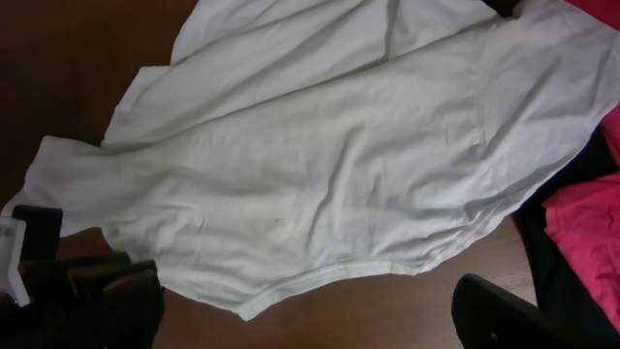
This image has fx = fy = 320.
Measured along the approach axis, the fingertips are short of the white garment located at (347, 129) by 28.9 centimeters.
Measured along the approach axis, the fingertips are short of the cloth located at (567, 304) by 16.9 centimeters.
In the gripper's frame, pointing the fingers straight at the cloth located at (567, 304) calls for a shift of 27.0 centimeters right and 18.8 centimeters down.
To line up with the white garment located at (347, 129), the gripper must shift right.
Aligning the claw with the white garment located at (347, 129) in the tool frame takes 4.6 centimeters right and 3.6 centimeters down.
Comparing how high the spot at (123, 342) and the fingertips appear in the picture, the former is lower.
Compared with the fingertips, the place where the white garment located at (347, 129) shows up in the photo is higher.
